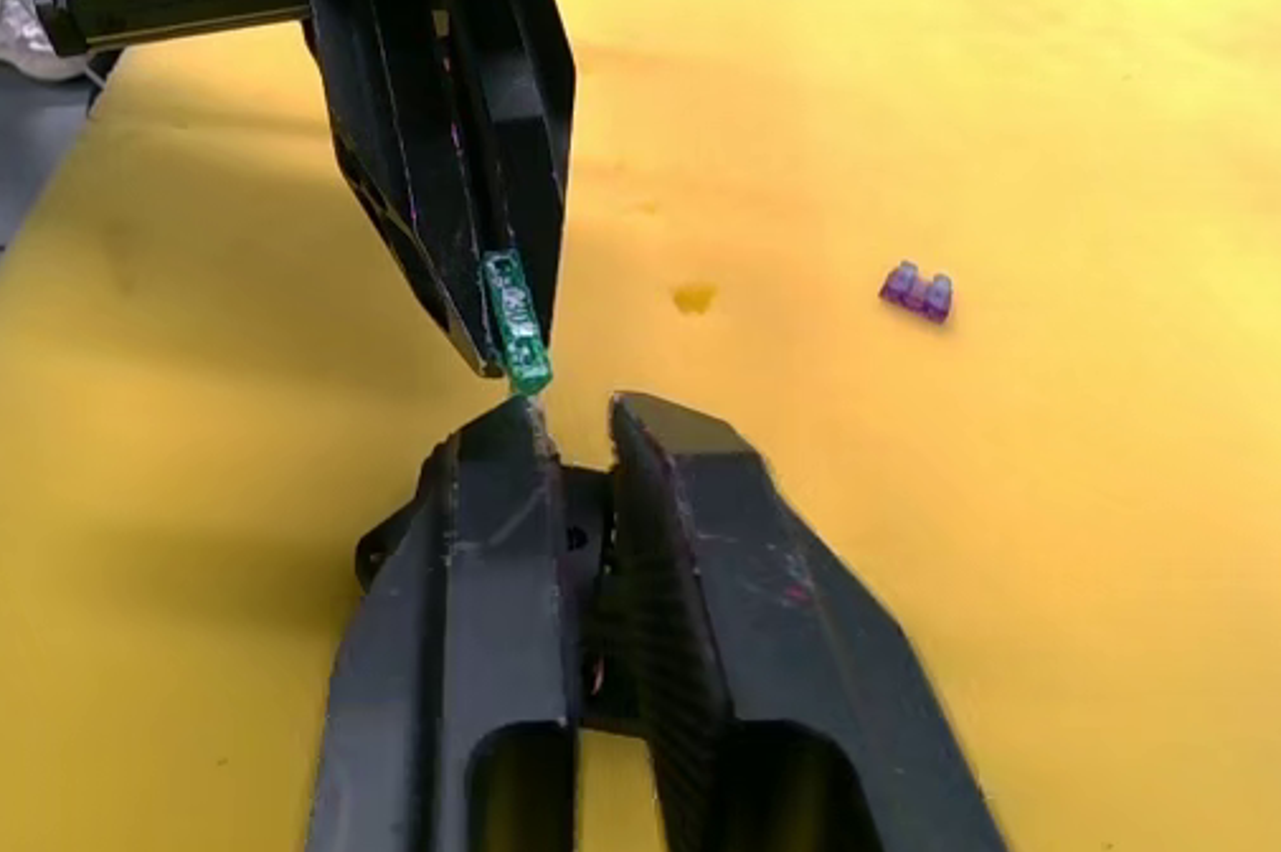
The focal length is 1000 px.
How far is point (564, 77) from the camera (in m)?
0.15
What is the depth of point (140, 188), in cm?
28.5
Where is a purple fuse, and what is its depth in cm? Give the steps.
Pixel: (914, 287)
Endpoints: (889, 276), (949, 302)
Size in the image = √((949 − 889)² + (302 − 276)²) = 65 px
Real size ≈ 1.8 cm
Distance = focal length × real size ÷ size in the image = 1000 × 1.8 ÷ 65 = 27.7 cm
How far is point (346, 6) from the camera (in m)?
0.14
